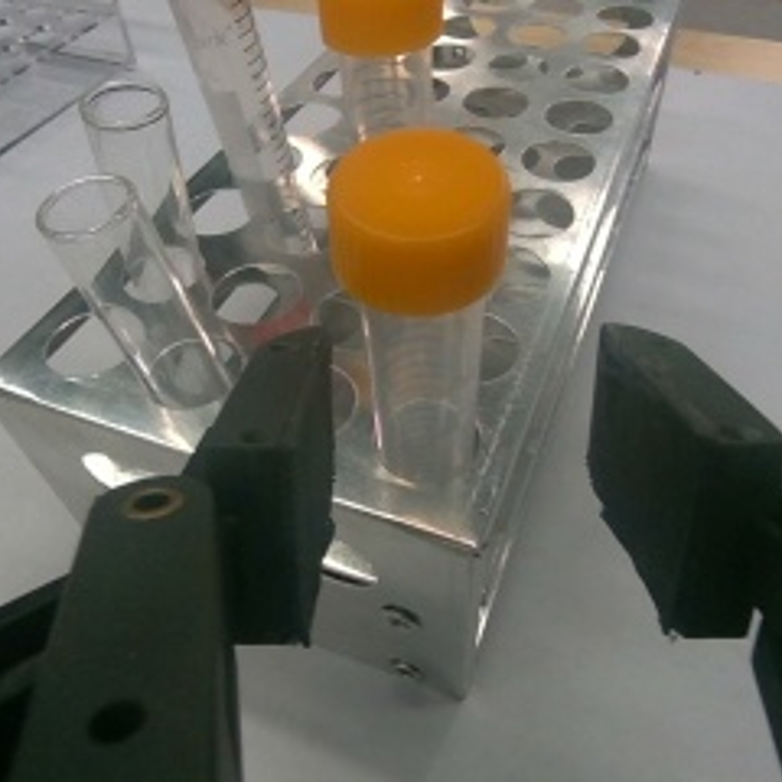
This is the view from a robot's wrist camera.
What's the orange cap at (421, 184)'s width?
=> approx. 20 millimeters
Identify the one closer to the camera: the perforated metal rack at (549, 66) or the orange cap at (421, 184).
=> the orange cap
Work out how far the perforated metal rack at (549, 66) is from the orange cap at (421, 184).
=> approx. 159 millimeters
